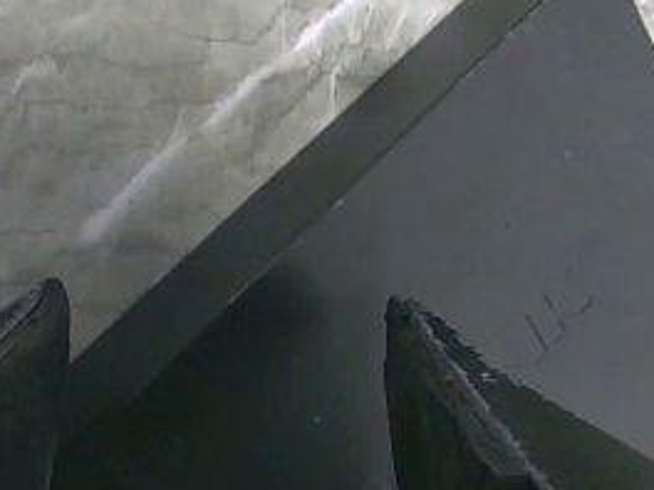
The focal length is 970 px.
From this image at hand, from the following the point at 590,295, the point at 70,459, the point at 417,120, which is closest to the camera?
the point at 70,459

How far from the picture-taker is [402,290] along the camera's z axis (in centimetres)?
16.4

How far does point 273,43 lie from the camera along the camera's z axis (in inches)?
6.90

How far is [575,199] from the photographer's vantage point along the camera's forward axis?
7.17 inches

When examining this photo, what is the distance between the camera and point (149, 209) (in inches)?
6.59

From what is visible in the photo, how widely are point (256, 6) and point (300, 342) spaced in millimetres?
61

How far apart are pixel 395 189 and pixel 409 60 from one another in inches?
1.44

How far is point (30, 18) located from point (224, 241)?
49 millimetres

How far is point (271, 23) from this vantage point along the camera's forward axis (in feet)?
0.572

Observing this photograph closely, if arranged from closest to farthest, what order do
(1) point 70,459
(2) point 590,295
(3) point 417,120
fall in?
1. (1) point 70,459
2. (3) point 417,120
3. (2) point 590,295

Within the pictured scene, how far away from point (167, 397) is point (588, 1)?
102 mm

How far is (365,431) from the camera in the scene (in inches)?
6.48

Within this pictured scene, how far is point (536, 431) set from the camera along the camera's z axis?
0.094m

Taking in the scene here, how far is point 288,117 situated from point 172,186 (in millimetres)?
26

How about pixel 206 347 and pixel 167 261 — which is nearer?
pixel 206 347

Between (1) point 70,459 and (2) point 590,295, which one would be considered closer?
(1) point 70,459

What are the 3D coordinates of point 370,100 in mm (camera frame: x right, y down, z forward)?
(8, -27, 182)

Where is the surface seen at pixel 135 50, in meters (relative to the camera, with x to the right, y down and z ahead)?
(-0.033, -0.033, 0.162)

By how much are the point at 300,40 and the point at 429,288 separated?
0.051 metres

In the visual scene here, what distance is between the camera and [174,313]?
0.157m

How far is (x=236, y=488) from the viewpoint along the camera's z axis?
153mm

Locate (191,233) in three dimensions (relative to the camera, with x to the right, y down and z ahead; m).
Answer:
(-0.024, -0.002, 0.173)
